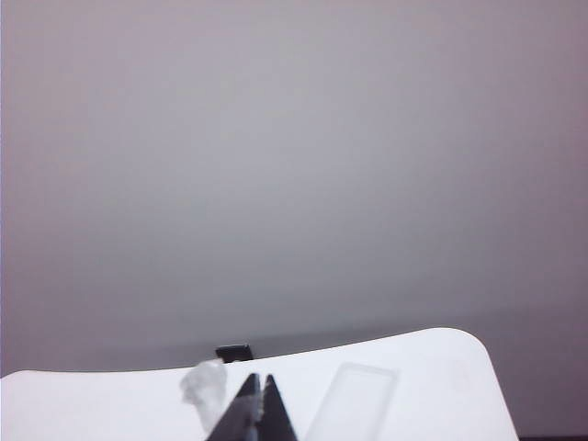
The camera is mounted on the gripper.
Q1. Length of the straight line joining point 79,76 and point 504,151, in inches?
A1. 27.7 inches

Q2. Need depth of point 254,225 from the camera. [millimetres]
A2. 806 millimetres

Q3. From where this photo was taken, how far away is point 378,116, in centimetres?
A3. 68.2 centimetres

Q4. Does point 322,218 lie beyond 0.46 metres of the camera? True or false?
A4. true

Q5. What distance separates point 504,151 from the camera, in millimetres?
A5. 687 millimetres

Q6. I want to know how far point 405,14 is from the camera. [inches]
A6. 23.6 inches

